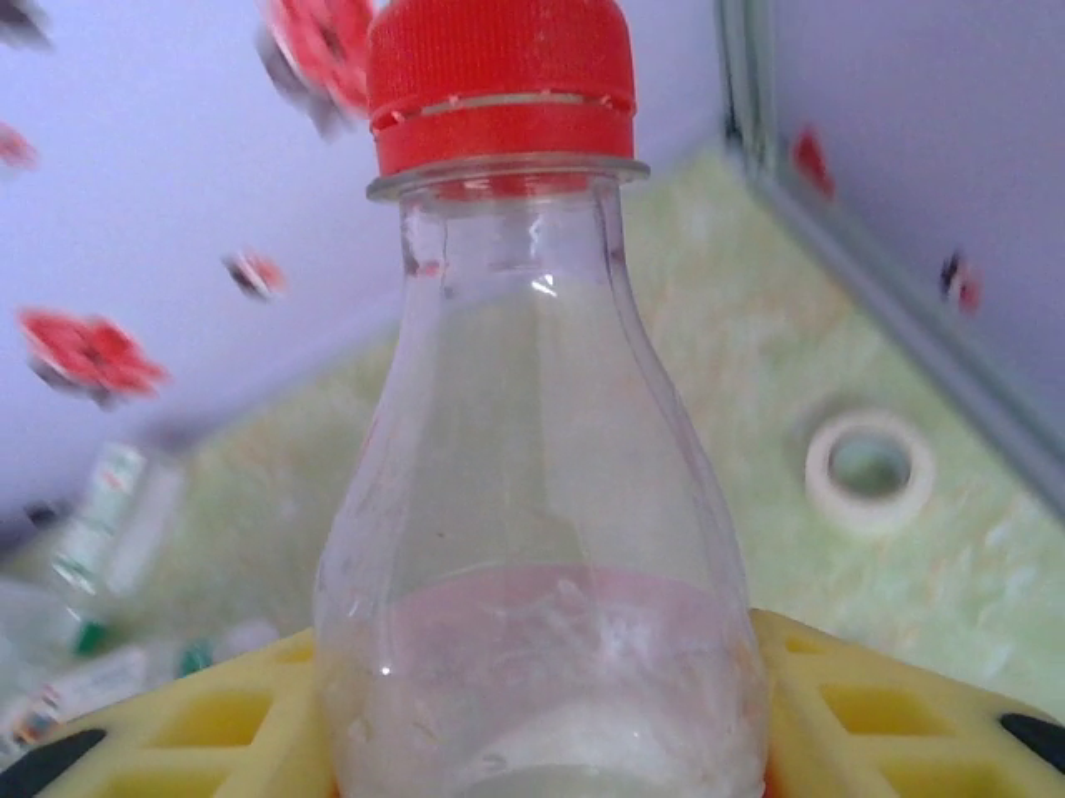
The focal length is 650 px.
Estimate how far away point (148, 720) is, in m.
0.066
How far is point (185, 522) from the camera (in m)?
0.575
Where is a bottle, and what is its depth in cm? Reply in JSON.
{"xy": [534, 624], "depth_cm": 6.7}
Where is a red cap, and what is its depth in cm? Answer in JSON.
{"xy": [471, 78], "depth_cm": 6.8}
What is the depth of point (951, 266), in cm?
44.9
